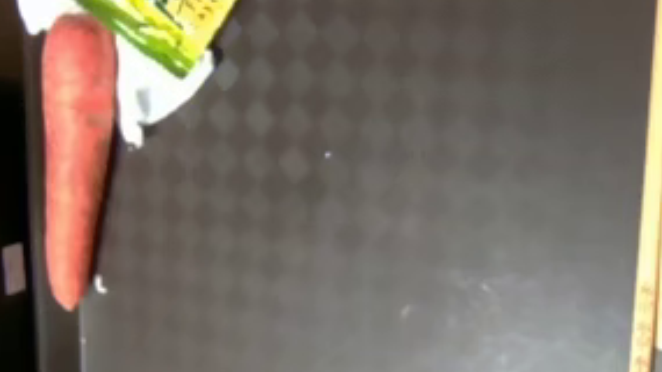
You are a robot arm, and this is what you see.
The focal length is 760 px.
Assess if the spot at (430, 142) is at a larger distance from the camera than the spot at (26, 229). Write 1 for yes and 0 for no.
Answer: 0
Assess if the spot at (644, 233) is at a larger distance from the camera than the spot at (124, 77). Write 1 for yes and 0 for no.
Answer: 0
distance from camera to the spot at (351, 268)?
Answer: 304 mm
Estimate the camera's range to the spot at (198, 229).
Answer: 338 mm
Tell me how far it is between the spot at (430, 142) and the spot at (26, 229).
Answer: 201 mm
